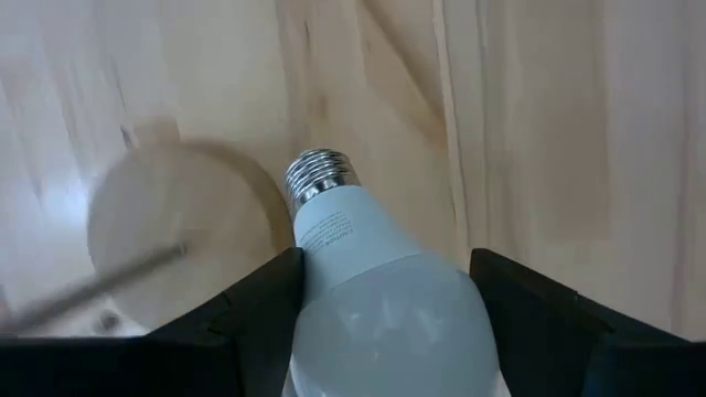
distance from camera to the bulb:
84 mm
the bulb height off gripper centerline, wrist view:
3 mm down
